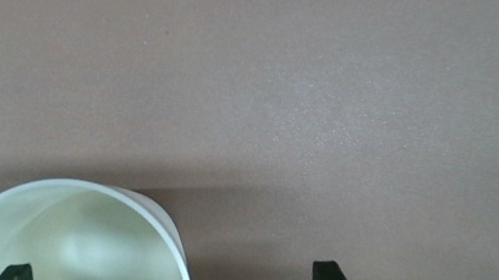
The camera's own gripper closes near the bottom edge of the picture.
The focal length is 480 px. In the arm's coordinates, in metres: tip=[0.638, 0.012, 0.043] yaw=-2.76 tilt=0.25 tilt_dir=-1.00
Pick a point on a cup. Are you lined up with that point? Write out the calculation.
Cup: at (102, 248)
Going straight down, the gripper lands at: (184, 245)
Gap right in the picture ~ -0.036 m
Gap up in the picture ~ -0.002 m
Picture right, in the arm's axes = (cos(yaw), sin(yaw)) = (cos(-2.76), sin(-2.76)) = (-0.928, -0.372)
Picture up, in the arm's axes = (-sin(yaw), cos(yaw)) = (0.372, -0.928)
Move = gap right * picture right + gap up * picture up = -0.036 * (-0.928, -0.372) + (-0.002) * (0.372, -0.928) = (0.033, 0.015) m
Target = tip + move = (0.638, 0.012) + (0.033, 0.015) = (0.671, 0.027) m
Distance to move = sqrt(0.033**2 + 0.015**2) = 0.036 m
Lined up (within 0.02 m)? 0.036 >= 0.02, so no
